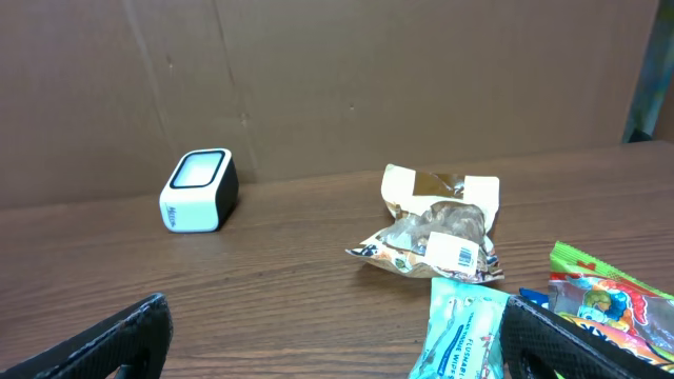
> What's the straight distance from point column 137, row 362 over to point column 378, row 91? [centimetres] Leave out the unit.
55.8
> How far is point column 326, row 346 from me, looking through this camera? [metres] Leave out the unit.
0.300
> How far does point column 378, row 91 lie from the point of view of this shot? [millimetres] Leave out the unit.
584
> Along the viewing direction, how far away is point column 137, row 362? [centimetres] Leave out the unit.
8.1
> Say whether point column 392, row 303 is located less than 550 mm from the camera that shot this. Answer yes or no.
yes
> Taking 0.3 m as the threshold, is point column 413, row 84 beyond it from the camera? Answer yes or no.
yes
